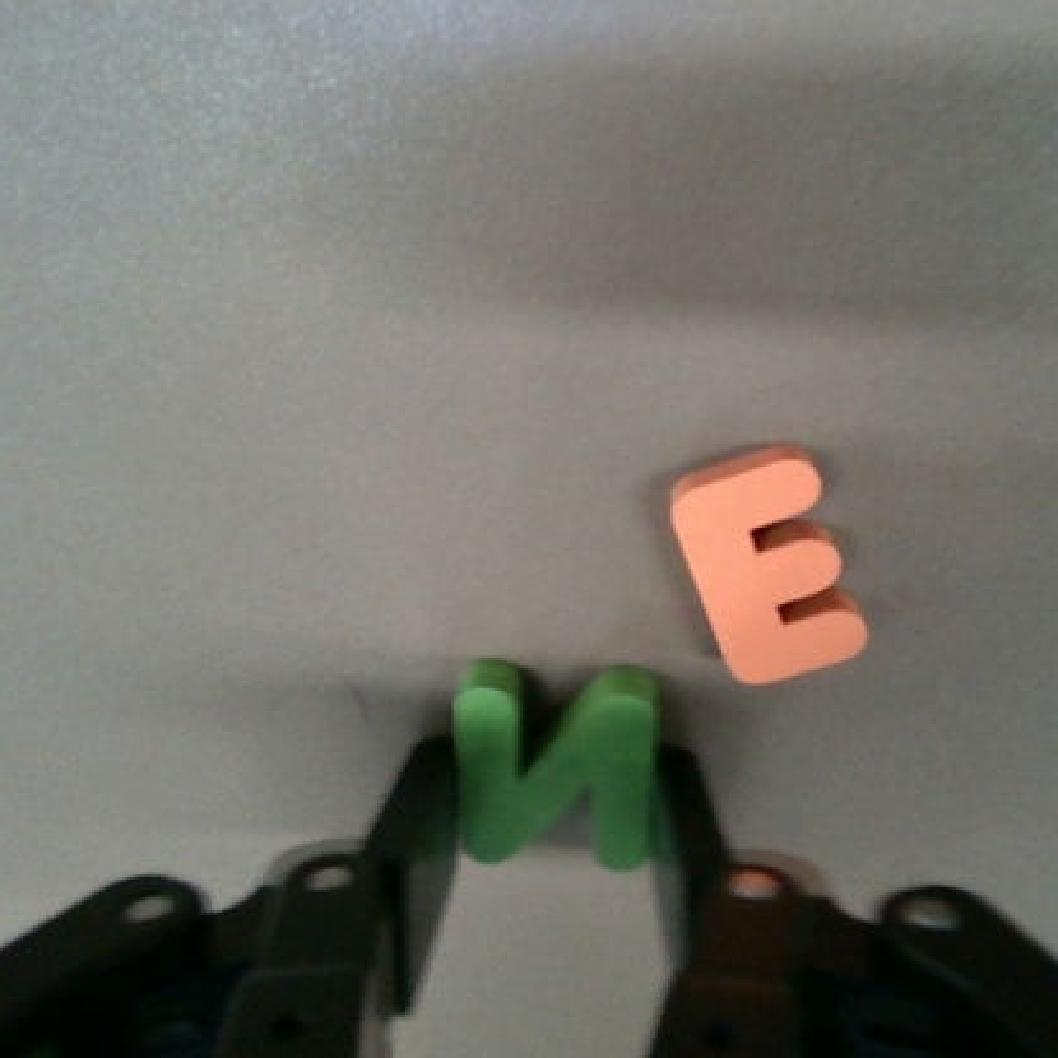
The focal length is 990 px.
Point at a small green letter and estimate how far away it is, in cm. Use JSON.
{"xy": [600, 753], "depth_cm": 14.7}
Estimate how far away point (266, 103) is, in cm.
12.8
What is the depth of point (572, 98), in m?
0.126
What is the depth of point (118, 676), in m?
0.156
